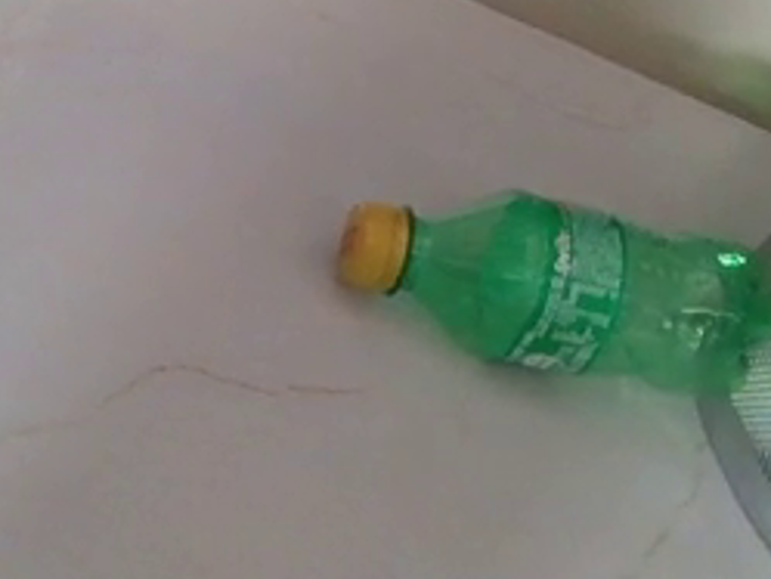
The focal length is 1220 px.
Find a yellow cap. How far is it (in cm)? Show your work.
Position in the image: (373, 249)
Edges: (365, 288), (382, 206)
Size in the image = sqrt((382 - 365)**2 + (288 - 206)**2) = 84 px
Physical size ~ 2.9 cm
Depth = focal length * physical size / size in the image = 1220 * 2.9 / 84 = 42.1 cm
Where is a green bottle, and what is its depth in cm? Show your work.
Position in the image: (540, 286)
Edges: (541, 370), (573, 209)
Size in the image = sqrt((573 - 541)**2 + (370 - 209)**2) = 164 px
Physical size ~ 5.8 cm
Depth = focal length * physical size / size in the image = 1220 * 5.8 / 164 = 43.1 cm
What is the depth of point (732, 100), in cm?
72.2
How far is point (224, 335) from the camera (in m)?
0.393
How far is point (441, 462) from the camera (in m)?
0.402
